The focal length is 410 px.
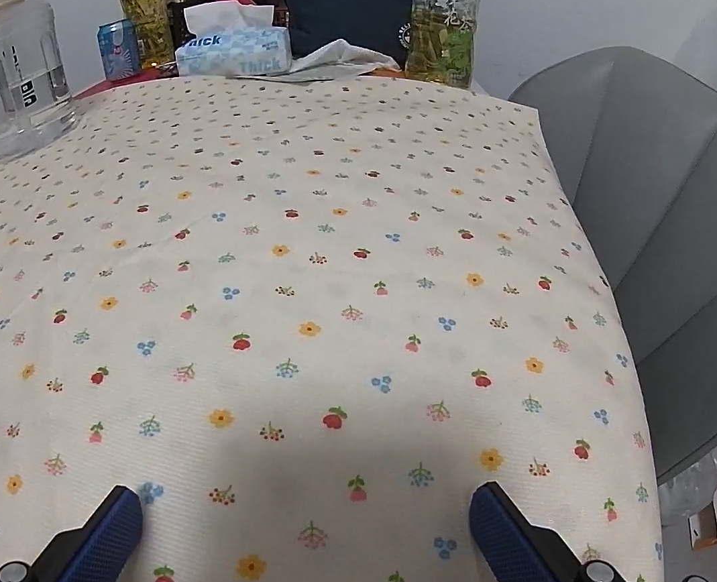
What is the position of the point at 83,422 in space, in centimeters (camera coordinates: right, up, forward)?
(-9.5, -4.2, 11.4)

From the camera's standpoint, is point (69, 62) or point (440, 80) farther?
point (69, 62)

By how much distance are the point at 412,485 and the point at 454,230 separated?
5.45 inches

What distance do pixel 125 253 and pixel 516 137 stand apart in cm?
35.0

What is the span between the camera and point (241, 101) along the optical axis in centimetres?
37.4

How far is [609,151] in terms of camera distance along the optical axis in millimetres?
441

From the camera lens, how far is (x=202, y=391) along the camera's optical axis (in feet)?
0.42

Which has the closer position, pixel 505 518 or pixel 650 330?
pixel 505 518

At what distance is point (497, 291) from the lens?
18.1cm

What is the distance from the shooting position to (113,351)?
138mm

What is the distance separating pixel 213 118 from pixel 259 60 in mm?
164

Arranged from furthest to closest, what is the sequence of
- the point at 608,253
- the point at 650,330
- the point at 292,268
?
the point at 608,253 > the point at 650,330 > the point at 292,268

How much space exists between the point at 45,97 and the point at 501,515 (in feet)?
1.65

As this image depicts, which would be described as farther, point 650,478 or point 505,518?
point 650,478

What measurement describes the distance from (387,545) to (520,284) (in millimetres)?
134

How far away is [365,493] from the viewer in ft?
0.36

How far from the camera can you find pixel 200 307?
15.8 centimetres

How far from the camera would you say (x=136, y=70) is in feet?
1.83

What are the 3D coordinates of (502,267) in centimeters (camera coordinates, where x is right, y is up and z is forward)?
(7.1, 1.4, 19.5)

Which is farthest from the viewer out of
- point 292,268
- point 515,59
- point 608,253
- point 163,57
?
point 515,59

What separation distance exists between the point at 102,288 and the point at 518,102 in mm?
537

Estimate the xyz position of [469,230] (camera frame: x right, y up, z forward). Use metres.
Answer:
(0.059, 0.033, 0.215)

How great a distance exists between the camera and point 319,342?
0.490 ft
